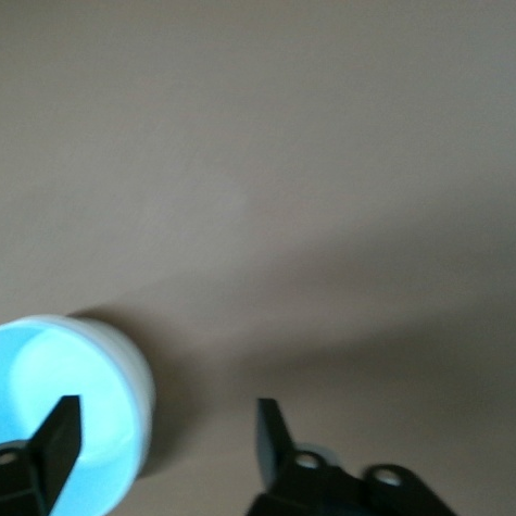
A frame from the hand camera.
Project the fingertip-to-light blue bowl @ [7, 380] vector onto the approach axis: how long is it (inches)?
About 4.3 inches, forward only.

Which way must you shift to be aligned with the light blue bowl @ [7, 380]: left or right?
I'd say left.

